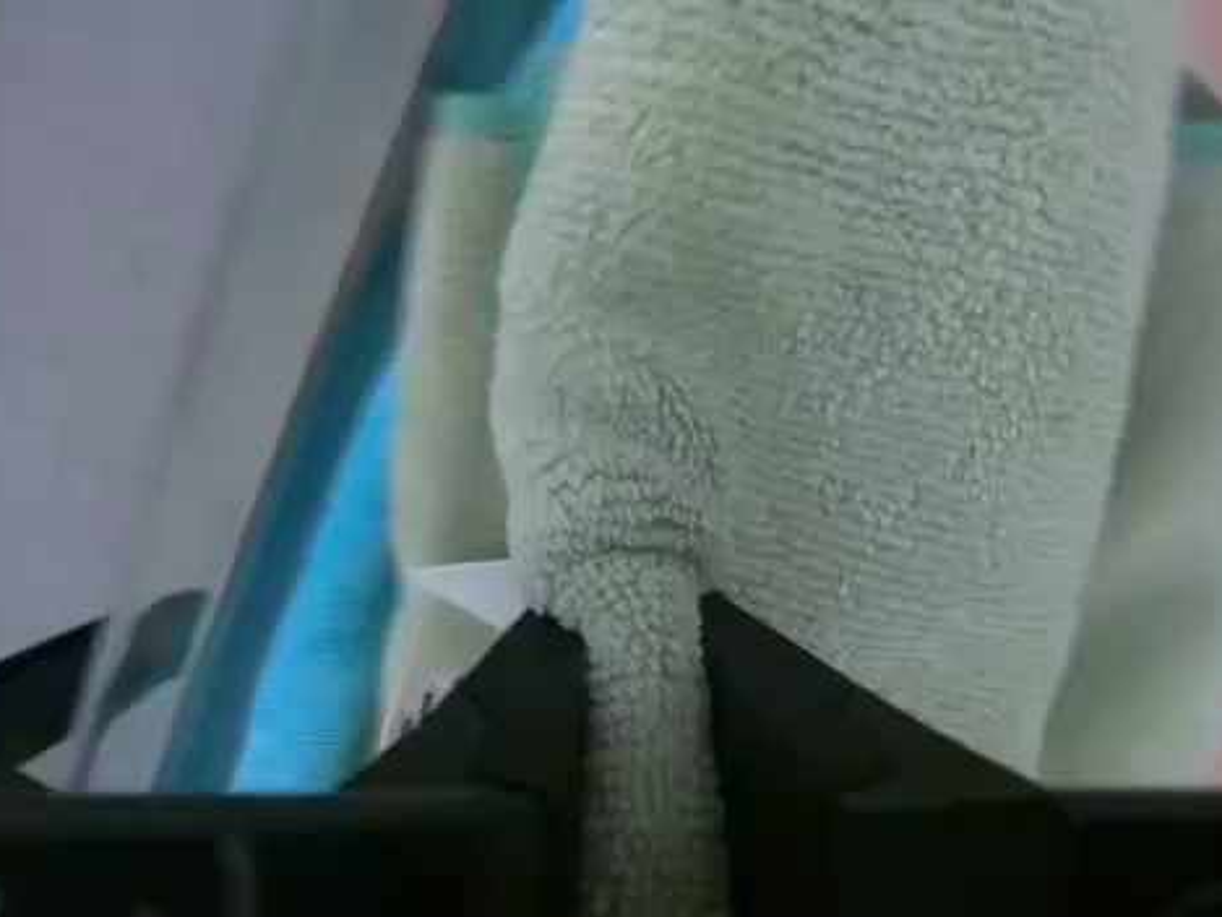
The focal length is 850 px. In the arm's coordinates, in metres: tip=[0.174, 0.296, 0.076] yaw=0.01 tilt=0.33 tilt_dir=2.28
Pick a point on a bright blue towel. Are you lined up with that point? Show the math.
Bright blue towel: pixel (308, 655)
Spot straight below the gripper: (631, 623)
Gap right in the image ≈ -0.071 m
Gap up in the image ≈ -0.022 m
Image right, in the arm's axes = (cos(yaw), sin(yaw)) = (cos(0.01), sin(0.01)) = (1.000, 0.010)
Image up, in the arm's axes = (-sin(yaw), cos(yaw)) = (-0.010, 1.000)
Move = gap right × image right + gap up × image up = -0.071 × (1.000, 0.010) + (-0.022) × (-0.010, 1.000) = (-0.071, -0.023) m
Goal = tip + move = (0.174, 0.296) + (-0.071, -0.023) = (0.103, 0.273) m
Length of the move = √((-0.071)² + (-0.023)²) = 0.075 m
Lined up (within 0.02 m)? 0.075 ≥ 0.02, so no
